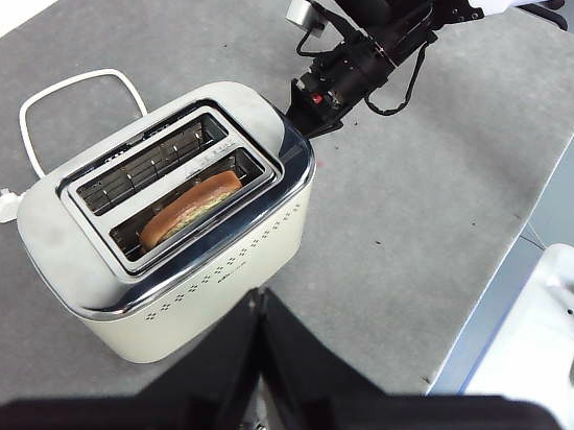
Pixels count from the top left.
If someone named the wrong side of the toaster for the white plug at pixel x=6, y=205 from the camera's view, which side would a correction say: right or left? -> left
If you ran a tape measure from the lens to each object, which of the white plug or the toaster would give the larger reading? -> the white plug
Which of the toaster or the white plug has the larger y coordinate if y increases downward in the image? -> the toaster
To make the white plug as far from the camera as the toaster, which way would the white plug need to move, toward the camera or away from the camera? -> toward the camera
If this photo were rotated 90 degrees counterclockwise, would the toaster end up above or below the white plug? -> above
